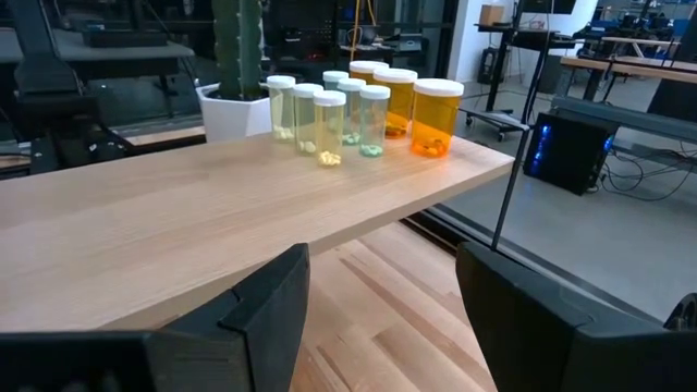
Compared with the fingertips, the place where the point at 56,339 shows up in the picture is lower.
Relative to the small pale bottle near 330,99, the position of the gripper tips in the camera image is lower.
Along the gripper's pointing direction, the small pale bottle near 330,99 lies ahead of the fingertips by 0.19 metres.
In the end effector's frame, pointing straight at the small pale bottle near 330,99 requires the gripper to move up.
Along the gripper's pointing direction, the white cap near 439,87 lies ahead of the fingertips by 0.23 metres.
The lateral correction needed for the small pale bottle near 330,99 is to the left.
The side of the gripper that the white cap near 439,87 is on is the right.
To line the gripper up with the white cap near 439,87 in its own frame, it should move 0.06 metres right and 0.04 metres up.
